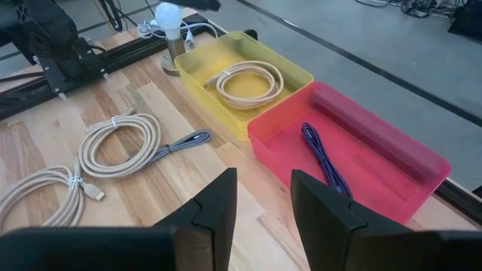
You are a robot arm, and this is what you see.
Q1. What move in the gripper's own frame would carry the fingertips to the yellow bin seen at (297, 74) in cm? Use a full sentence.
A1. Using the gripper's own axes, the move from the fingertips to the yellow bin seen at (297, 74) is 10cm to the right, 0cm up and 42cm forward.

